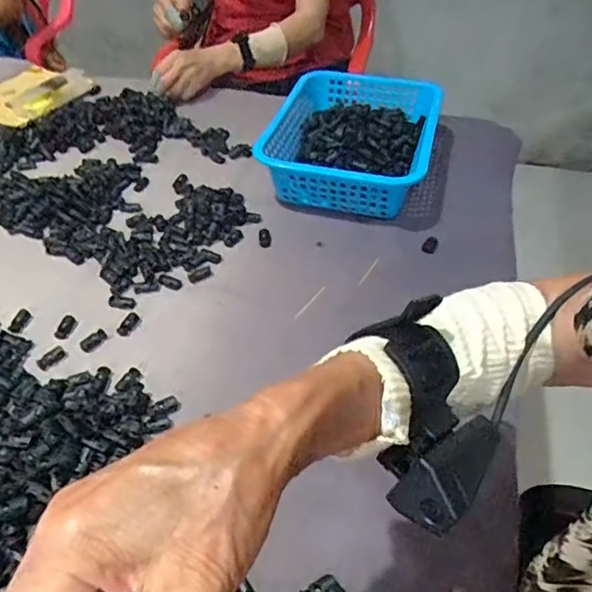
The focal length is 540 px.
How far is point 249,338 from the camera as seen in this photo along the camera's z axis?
58.6cm

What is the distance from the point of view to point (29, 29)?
1222mm

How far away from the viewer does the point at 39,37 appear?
1.24 metres

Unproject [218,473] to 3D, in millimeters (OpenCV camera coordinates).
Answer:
(-25, 58, 177)

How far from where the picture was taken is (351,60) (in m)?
1.31

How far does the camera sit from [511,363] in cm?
30.1

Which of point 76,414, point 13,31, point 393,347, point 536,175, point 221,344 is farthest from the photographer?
point 536,175

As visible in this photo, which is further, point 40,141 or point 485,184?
point 485,184

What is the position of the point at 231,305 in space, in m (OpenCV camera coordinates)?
(-0.072, 0.011, 0.607)

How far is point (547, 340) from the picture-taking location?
0.992 feet

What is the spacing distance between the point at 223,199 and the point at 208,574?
598 millimetres

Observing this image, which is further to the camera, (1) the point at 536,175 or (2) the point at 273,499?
(1) the point at 536,175

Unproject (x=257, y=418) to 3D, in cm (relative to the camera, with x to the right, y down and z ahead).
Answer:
(-1.4, 4.5, 19.9)

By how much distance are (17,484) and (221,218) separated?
1.297 ft

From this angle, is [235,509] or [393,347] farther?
[393,347]

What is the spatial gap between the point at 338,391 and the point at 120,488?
90mm

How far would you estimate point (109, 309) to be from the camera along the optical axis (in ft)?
1.93

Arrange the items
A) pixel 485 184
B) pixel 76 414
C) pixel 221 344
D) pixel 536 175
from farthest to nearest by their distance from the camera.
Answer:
pixel 536 175 > pixel 485 184 > pixel 221 344 > pixel 76 414

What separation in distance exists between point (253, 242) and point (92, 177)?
0.27 metres

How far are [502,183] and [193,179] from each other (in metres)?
0.64

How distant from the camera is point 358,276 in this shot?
653 mm

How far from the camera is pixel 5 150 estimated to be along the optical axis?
2.711 feet

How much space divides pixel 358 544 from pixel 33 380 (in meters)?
0.34
